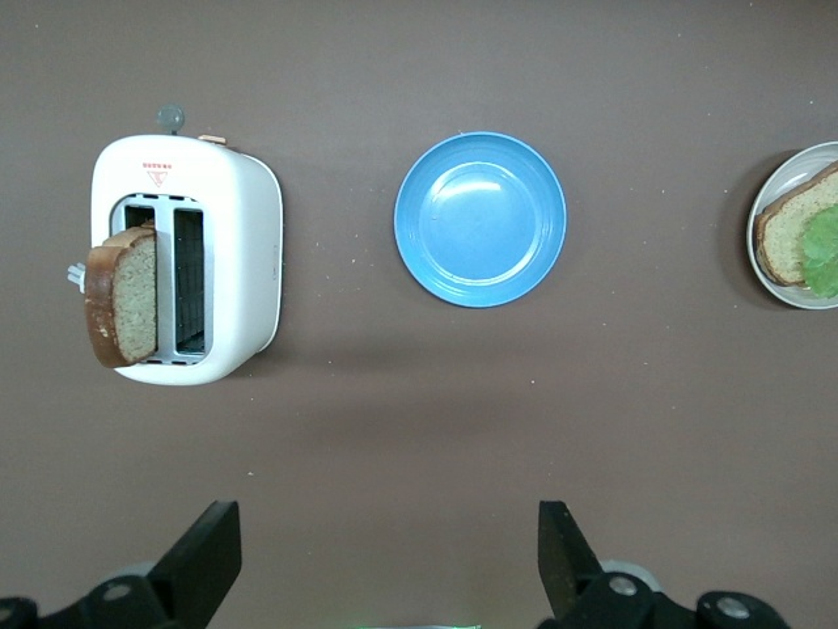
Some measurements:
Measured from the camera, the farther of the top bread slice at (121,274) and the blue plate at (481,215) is the blue plate.
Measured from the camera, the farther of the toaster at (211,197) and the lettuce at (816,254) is the lettuce.
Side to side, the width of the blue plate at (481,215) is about 19.8 cm.
